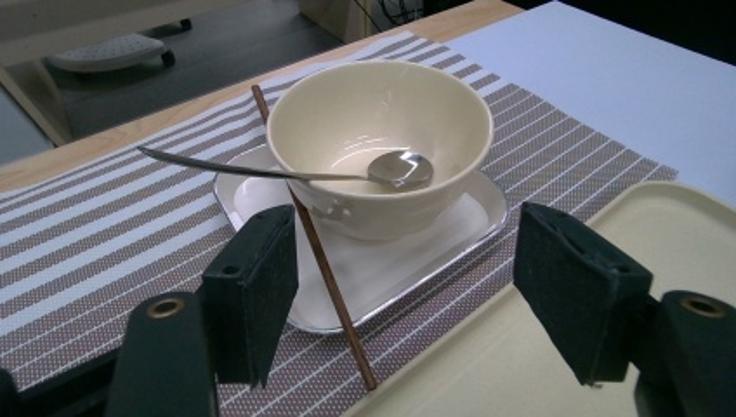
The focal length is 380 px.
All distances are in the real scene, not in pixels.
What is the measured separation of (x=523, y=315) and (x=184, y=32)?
6.886 ft

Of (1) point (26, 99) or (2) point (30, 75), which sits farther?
(2) point (30, 75)

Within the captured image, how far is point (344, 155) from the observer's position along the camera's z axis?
0.843ft

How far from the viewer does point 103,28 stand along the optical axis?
1.06 meters

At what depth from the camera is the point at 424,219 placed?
0.20 meters

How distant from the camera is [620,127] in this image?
0.991ft

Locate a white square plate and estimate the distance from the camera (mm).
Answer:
(434, 242), 229 mm

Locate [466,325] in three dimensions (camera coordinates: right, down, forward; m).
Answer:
(0.047, 0.057, 0.183)

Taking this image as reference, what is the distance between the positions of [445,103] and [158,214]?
7.98 inches

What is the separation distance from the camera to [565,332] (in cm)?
8.1

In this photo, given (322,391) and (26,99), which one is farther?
(26,99)

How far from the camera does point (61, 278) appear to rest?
222mm

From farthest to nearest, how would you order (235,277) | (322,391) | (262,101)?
(262,101) → (322,391) → (235,277)

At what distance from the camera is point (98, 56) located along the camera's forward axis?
147.6cm

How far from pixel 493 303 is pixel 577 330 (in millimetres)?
117

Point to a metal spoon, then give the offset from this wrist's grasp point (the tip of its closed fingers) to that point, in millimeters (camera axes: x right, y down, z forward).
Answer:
[400,167], offset (11, -34, 133)

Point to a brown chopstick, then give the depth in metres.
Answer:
[320, 252], 0.200 metres

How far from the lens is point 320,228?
0.782 ft

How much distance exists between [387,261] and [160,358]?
171 mm

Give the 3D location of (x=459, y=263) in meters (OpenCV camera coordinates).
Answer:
(0.053, 0.032, 0.222)
